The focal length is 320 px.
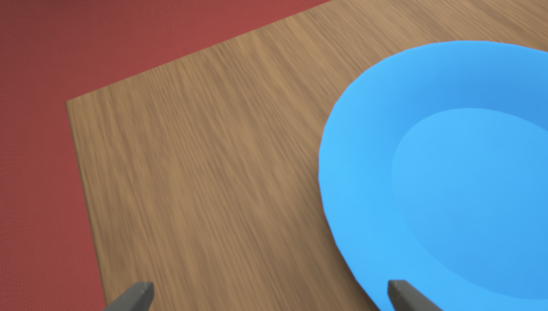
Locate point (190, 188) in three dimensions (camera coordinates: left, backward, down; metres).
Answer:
(0.048, -0.184, 0.019)

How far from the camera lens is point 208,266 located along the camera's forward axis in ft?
0.530

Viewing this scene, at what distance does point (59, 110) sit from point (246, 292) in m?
1.269

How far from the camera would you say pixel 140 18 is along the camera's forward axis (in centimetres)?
137.7

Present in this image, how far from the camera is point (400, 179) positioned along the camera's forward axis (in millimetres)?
176

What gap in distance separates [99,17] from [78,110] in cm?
146.3

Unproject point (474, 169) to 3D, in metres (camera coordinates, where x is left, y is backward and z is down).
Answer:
(-0.111, -0.176, 0.008)

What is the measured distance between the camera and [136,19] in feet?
4.515

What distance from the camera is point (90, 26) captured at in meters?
1.368

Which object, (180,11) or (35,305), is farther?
(180,11)

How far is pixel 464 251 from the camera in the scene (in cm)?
15.5

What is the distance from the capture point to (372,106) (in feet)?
0.619

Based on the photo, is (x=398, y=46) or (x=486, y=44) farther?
(x=398, y=46)

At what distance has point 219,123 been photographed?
206 millimetres

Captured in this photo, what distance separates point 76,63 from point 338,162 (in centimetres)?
141.4

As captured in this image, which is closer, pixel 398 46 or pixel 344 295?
pixel 344 295

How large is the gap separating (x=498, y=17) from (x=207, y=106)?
0.745ft

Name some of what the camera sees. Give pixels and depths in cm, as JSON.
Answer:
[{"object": "plate", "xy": [447, 177], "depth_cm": 17.5}]
